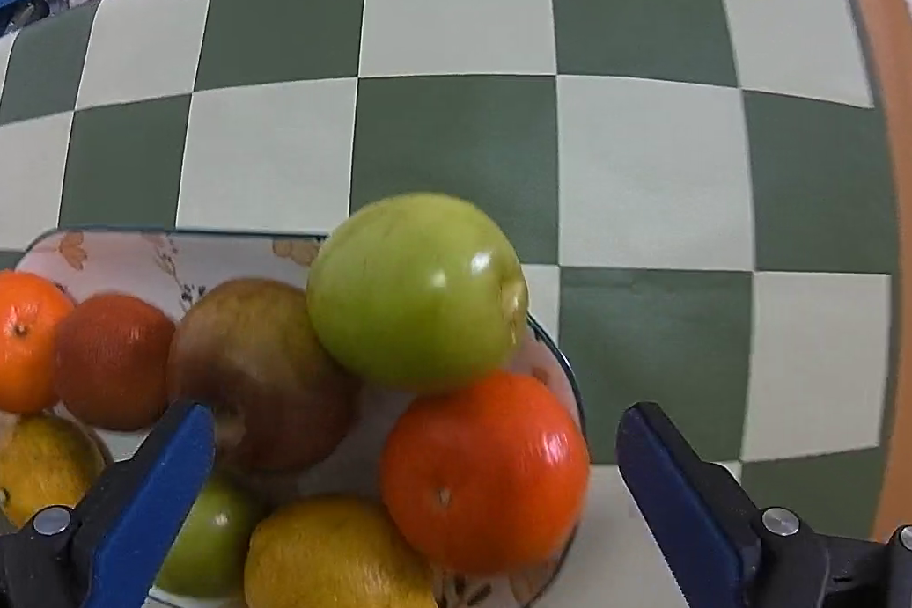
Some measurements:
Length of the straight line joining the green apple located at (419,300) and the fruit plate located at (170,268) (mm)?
121 mm
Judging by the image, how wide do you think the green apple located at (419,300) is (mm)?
56 mm
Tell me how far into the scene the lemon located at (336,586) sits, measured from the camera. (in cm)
13.3 cm
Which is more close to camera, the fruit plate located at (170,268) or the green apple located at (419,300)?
the green apple
